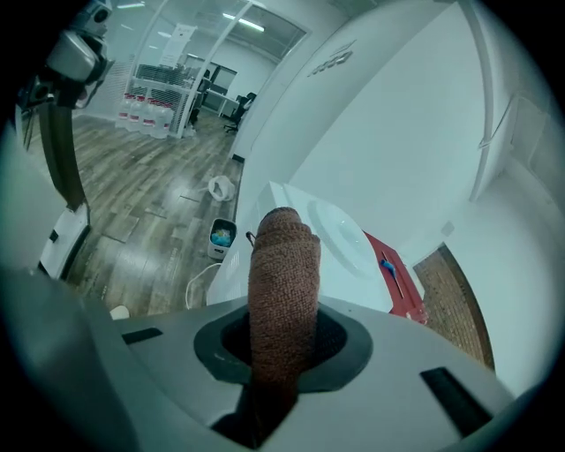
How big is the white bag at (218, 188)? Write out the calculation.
Physical span ≈ 28.6 cm
Endpoints: (207, 188), (234, 188)
Apparent span = 234 − 207 = 27 px
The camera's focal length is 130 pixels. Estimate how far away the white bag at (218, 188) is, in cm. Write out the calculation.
Depth = focal length × physical span ÷ apparent span = 130 × 28.6 ÷ 27 = 137.7 cm
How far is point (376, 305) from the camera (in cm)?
17.8
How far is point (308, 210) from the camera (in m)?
0.224
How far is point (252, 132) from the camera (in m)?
1.764
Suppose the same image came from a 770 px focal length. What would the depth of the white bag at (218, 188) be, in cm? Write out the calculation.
Depth = focal length × physical span ÷ apparent span = 770 × 28.6 ÷ 27 = 815.6 cm
